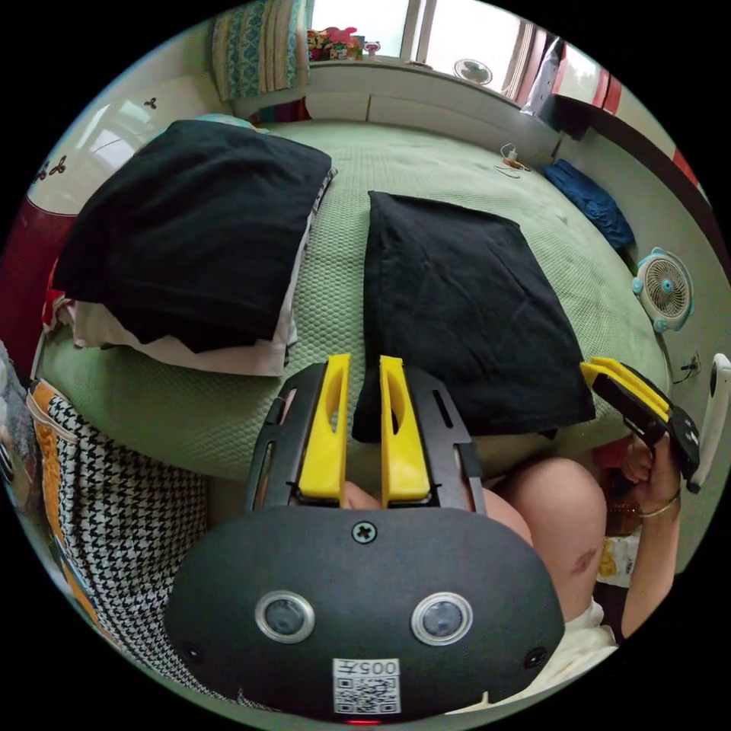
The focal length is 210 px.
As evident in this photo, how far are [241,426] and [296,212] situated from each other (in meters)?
0.248

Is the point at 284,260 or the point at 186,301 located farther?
the point at 284,260

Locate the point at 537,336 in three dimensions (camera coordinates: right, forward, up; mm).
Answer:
(220, 226, 47)

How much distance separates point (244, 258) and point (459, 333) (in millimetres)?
230

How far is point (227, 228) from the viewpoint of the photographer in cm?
15.0

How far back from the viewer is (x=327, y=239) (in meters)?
0.267

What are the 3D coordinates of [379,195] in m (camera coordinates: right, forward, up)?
(0.017, 0.285, 0.298)

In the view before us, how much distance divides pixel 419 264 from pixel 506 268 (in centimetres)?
14.1

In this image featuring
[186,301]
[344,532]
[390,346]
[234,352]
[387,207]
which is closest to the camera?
[344,532]

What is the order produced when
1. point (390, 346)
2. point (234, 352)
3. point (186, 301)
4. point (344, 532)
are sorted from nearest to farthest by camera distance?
1. point (344, 532)
2. point (186, 301)
3. point (234, 352)
4. point (390, 346)

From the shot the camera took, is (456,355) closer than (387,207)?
Yes

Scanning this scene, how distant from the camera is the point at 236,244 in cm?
15.5

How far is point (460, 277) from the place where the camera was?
241mm

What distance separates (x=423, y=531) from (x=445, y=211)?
0.421m

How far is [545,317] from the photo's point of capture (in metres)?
0.233

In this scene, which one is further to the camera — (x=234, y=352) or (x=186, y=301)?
(x=234, y=352)

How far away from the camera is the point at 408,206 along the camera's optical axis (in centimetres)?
28.5

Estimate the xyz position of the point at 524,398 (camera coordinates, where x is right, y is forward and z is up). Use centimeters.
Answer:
(17.8, 20.5, -2.9)

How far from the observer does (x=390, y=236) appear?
25.2 cm

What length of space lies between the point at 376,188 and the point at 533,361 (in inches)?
16.05

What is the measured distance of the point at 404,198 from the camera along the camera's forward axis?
0.286 metres

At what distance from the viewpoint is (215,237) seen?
144 millimetres

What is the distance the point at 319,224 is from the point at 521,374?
349 mm
